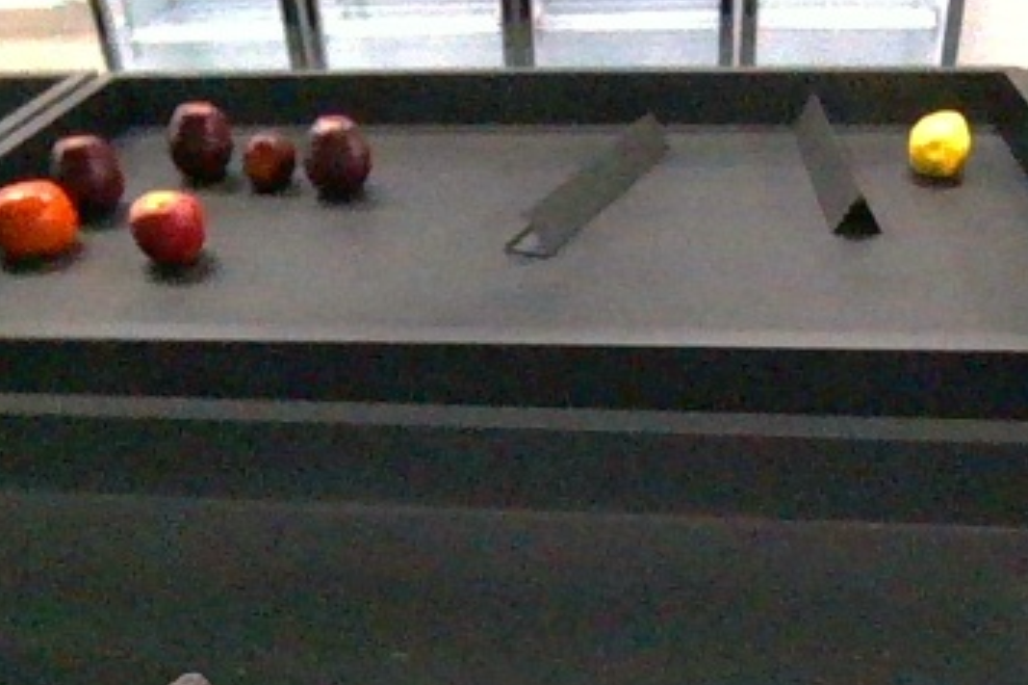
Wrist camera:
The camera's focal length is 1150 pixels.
A card covers exactly one half of the image, right or left. Which half must it be if the glossy red apple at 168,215 is hidden?
left

If x increases rightward in the image, is the image x of the yellow fruit at 937,137 minus the image x of the glossy red apple positive or negative?
positive

